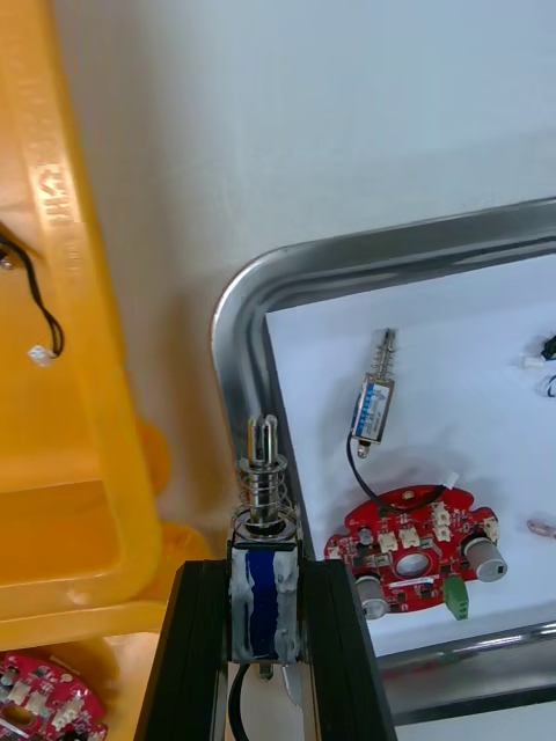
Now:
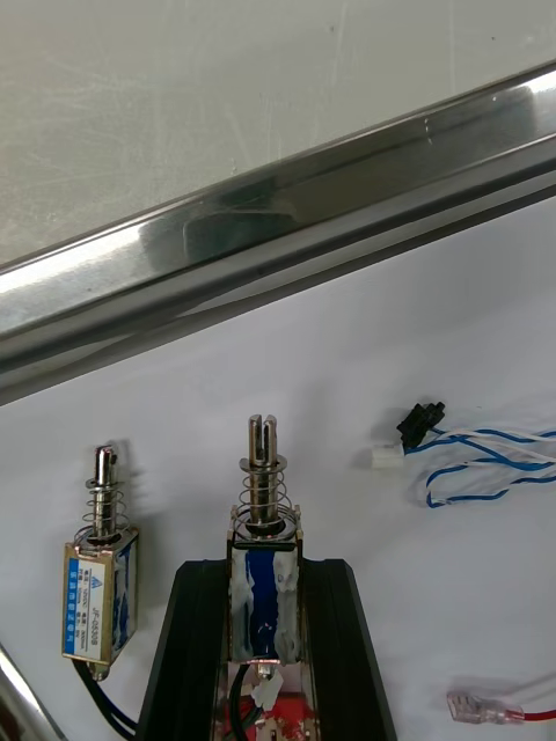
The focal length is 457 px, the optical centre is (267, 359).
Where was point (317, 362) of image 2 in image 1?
[508, 302]
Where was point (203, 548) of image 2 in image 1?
[419, 400]
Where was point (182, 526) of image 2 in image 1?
[412, 384]
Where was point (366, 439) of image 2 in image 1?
[522, 350]
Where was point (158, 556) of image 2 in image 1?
[393, 400]
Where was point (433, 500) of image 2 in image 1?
[552, 393]
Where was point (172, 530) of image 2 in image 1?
[405, 386]
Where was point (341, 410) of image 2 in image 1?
[513, 331]
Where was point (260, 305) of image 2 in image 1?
[487, 265]
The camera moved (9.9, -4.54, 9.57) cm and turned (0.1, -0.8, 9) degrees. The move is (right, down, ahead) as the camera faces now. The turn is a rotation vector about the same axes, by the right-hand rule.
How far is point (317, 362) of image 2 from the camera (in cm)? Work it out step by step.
Same point in image 1: (508, 302)
Lens distortion: small
Corrected for the turn = (508, 302) rotated by (-0.1, 0.8, -9) degrees = (504, 265)
Shift in x = 504 - 317 = 187 px
Pixels from centre = 504 - 267 = 237 px
Depth = (focal length × move right - pixels from centre × move ahead) / shift = (457 × 9.9 - 237 × 9.57) / 187 = (4524.3 - 2268.09) / 187 = 2256.21 / 187 = 12.1 cm
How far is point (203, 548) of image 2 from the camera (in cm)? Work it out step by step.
Same point in image 1: (419, 400)
Lens distortion: small
Corrected for the turn = (419, 400) rotated by (-0.1, 0.8, -9) degrees = (431, 376)
Shift in x = 431 - 203 = 228 px
Pixels from centre = 431 - 267 = 164 px
Depth = (focal length × move right - pixels from centre × move ahead) / shift = (457 × 9.9 - 164 × 9.57) / 228 = (4524.3 - 1569.48) / 228 = 2954.82 / 228 = 13.0 cm
